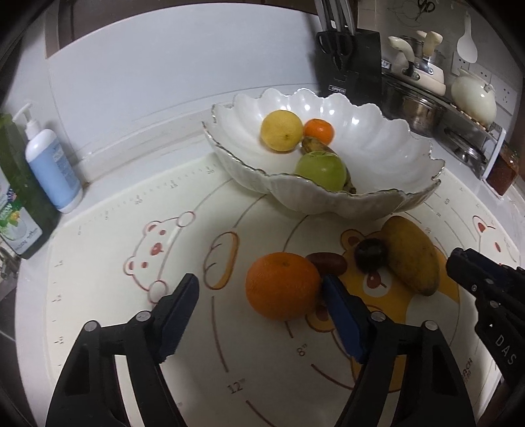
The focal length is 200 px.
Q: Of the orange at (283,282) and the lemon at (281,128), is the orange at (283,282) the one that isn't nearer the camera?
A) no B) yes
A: A
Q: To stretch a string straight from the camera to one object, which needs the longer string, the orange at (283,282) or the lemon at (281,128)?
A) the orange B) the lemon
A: B
